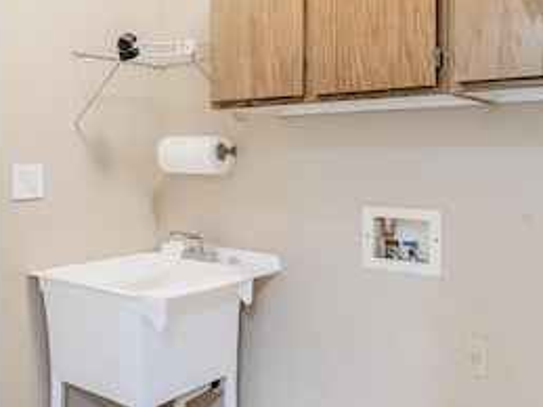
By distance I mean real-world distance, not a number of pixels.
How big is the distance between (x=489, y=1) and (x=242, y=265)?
124cm

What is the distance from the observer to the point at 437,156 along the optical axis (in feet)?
6.08

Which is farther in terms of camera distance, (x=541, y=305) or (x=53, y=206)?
(x=53, y=206)

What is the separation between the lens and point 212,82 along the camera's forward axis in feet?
6.44

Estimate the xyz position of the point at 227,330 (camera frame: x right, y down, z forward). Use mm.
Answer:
(-162, 432, 2083)

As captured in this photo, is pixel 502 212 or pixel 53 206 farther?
pixel 53 206

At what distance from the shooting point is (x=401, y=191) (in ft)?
6.31

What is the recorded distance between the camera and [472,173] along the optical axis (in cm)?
180

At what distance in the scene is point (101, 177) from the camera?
7.42ft

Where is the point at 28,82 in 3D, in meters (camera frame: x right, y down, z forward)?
(-0.85, -0.42, 1.97)

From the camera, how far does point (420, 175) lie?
1886 millimetres

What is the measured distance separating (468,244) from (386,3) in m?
0.74

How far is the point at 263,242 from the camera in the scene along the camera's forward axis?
7.36ft

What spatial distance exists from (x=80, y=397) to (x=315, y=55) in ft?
5.09

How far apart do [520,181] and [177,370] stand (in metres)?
1.17

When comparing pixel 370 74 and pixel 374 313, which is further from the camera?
pixel 374 313

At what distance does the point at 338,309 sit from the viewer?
208 centimetres

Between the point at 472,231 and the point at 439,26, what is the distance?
0.62 m

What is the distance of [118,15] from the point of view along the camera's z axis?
228 centimetres

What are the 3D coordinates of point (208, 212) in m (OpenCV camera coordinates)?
(-0.26, 0.03, 2.38)

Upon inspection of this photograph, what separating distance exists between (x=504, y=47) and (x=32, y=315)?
1.72 meters
